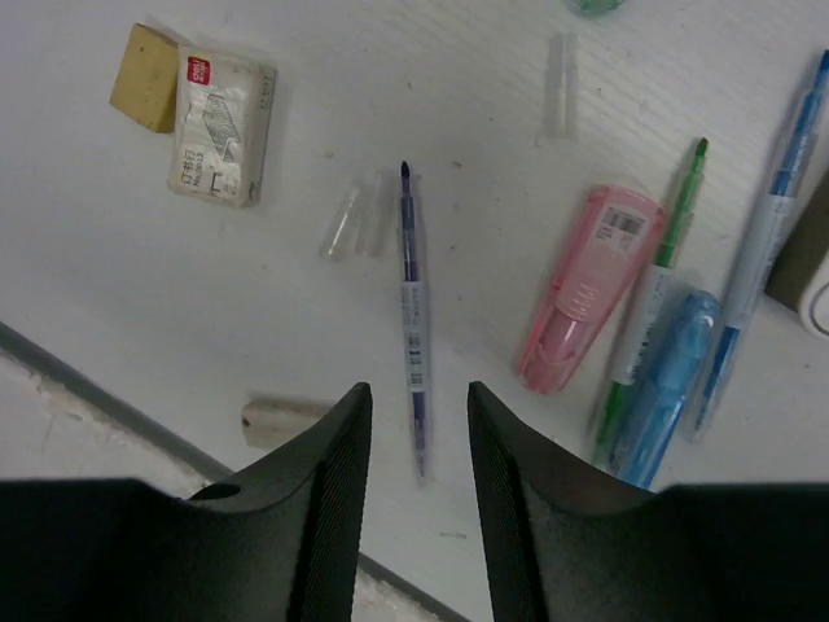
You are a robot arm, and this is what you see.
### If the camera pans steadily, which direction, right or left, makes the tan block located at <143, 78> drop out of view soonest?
right

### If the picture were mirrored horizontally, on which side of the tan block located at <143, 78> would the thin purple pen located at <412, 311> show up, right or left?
left

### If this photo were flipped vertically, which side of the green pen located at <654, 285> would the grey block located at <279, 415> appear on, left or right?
left

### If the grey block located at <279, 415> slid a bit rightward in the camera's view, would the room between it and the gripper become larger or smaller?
smaller

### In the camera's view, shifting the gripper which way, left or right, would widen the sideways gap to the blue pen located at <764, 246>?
left

